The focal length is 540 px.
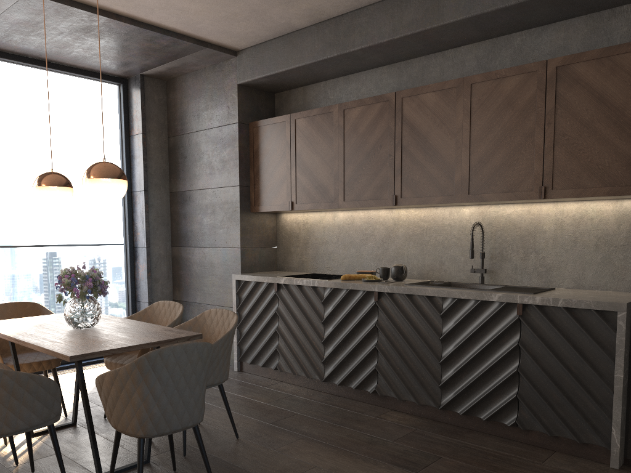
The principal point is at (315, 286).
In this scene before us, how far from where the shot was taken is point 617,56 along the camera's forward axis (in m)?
3.15

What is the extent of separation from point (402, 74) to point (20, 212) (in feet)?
12.3

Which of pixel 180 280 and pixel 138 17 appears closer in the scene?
pixel 138 17

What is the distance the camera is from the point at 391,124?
4.20 metres

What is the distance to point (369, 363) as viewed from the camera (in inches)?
168

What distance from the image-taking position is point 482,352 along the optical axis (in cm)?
360

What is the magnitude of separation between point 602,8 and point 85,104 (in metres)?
4.68

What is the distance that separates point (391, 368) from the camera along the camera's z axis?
13.4 feet

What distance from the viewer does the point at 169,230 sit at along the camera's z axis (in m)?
6.08

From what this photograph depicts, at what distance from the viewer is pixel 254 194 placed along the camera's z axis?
17.5ft

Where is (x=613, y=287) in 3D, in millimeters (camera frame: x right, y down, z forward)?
(1953, 6, 3566)

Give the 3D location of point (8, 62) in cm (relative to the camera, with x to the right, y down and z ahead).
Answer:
(-283, -206, 501)

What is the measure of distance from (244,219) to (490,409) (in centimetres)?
293

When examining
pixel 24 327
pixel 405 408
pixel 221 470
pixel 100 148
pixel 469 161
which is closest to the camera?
pixel 221 470

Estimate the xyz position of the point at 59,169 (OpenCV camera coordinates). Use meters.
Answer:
(-2.55, -1.16, 5.41)

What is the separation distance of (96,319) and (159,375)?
1065 mm

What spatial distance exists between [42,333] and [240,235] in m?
2.41

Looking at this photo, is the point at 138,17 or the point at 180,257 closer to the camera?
the point at 138,17

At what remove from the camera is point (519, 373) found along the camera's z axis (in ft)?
11.3

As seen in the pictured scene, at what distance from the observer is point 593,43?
354 cm

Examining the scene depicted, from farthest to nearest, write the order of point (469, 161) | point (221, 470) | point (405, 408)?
point (405, 408), point (469, 161), point (221, 470)

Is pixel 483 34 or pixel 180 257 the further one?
pixel 180 257

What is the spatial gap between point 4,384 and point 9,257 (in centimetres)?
305
